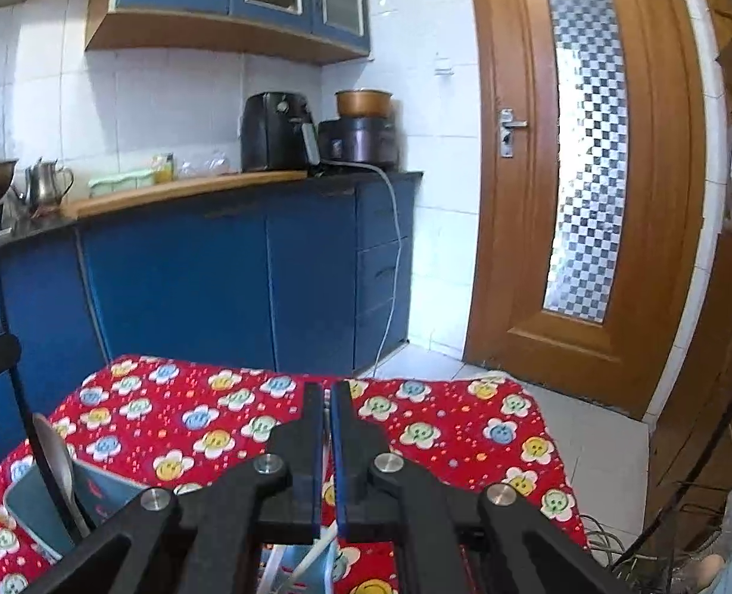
Calculate the distance from the metal spoon near (53,457) to the red flower-print tablecloth near (215,422).
[a] 0.213 m [b] 0.344 m
[a] 0.213 m
Calculate the distance from the spot at (304,160) to the spot at (255,513).
[a] 2.396 m [b] 1.204 m [c] 0.605 m
[b] 1.204 m
Calculate the distance from the spot at (180,42) to the spot at (239,98).
[a] 0.361 m [b] 0.547 m [c] 0.828 m [d] 1.254 m
[a] 0.361 m
Calculate the distance from the spot at (340,269) to the spot at (600,274).
[a] 1.702 m [b] 0.942 m
[b] 0.942 m
From where the camera sits, does the red flower-print tablecloth near (215,422) lie nearer than the spot at (255,513)?
[a] Yes [b] No
[b] No
Which one is deeper in the image, the spot at (180,42) or the metal spoon near (53,457)?
[a] the spot at (180,42) [b] the metal spoon near (53,457)
[a] the spot at (180,42)
